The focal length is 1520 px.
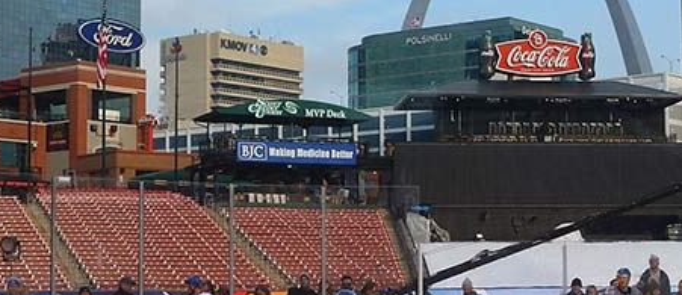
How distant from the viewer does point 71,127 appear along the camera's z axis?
81103 mm

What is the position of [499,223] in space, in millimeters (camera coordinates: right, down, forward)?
(4968, 2370, 47574)

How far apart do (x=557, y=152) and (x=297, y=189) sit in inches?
826

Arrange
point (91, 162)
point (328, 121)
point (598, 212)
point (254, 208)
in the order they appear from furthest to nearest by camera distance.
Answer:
point (91, 162) → point (328, 121) → point (598, 212) → point (254, 208)

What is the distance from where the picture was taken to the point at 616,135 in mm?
52007

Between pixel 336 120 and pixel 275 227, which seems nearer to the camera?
pixel 275 227

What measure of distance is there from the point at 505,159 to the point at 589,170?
9.03ft

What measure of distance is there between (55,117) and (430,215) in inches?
1530

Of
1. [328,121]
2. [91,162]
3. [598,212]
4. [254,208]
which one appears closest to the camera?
[254,208]

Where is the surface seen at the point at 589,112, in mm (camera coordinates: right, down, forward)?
(8548, -1212, 52179)

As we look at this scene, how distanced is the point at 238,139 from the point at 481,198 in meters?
10.7

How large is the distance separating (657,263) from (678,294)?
2.89 ft

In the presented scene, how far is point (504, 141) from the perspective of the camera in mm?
50047

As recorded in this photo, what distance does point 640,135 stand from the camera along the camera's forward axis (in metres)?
52.3

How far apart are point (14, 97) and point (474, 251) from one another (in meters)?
47.2

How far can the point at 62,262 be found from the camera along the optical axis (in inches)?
920

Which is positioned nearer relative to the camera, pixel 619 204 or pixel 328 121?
pixel 619 204

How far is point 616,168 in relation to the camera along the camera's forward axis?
161ft

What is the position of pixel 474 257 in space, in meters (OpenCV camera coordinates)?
(3.17, 2.63, 36.22)

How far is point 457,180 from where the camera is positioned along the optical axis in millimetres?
48452

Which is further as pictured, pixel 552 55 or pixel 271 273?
pixel 552 55

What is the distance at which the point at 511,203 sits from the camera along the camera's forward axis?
48.0 meters

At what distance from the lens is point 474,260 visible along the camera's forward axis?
33.7 m
